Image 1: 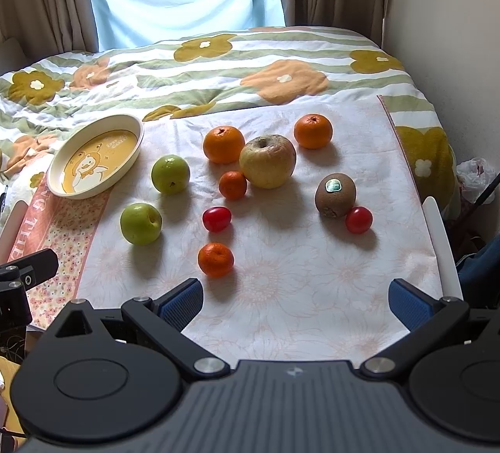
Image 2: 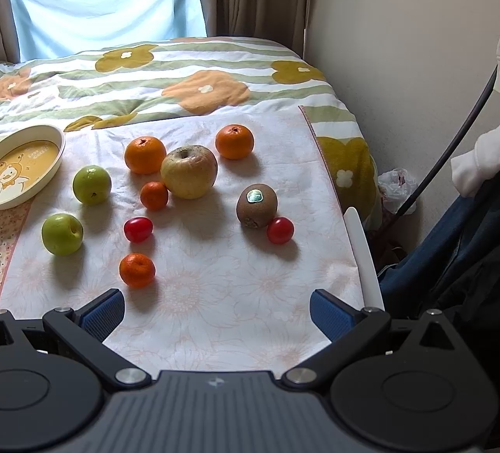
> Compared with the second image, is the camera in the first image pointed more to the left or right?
Left
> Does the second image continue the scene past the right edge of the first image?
Yes
